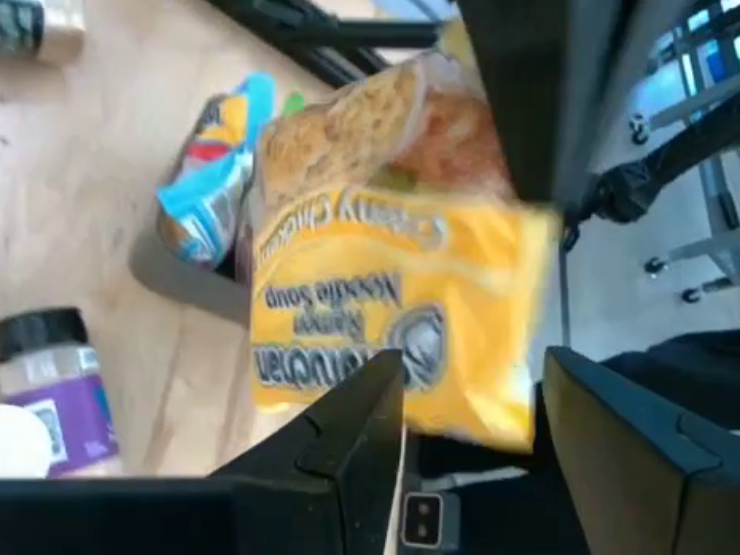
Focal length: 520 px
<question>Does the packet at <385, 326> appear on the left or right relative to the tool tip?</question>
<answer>left</answer>
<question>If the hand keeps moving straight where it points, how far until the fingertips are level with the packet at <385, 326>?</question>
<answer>0.021 m</answer>
